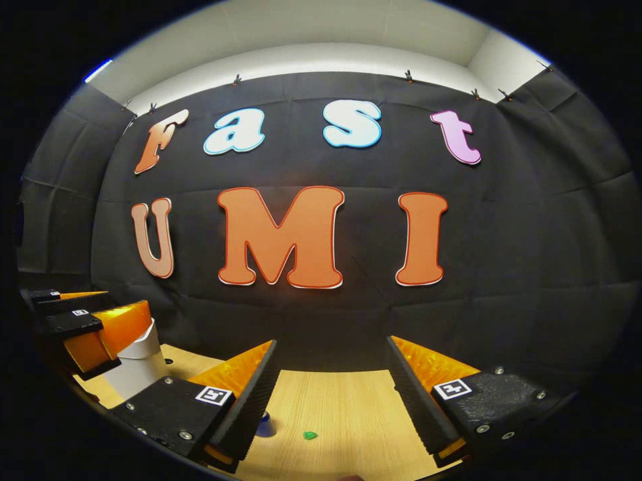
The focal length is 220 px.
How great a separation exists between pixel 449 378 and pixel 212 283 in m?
0.64

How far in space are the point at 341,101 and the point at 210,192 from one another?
0.57 metres

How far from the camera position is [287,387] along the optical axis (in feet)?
1.65

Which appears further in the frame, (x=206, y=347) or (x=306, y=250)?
(x=206, y=347)

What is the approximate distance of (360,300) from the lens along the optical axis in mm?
559

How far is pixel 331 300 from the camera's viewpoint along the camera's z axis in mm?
560

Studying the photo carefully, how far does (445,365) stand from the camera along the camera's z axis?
0.08 m

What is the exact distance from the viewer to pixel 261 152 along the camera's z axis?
0.59 meters

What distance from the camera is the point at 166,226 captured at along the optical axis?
0.57m

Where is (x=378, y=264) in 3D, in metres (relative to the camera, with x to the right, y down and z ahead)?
(0.154, 0.074, 0.556)

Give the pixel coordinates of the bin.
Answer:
(140,364)

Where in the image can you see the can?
(265, 425)

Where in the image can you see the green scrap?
[309,435]

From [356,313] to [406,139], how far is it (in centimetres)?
63.0

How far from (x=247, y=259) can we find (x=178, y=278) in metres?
0.28

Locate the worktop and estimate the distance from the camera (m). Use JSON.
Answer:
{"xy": [337, 400], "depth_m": 0.443}

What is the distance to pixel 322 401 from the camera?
0.44m

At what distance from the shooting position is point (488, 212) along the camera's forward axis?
55.2 centimetres

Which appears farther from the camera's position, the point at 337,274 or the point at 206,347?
the point at 206,347

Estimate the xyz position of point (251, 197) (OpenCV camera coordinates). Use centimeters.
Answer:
(-19.4, -13.8, 56.8)
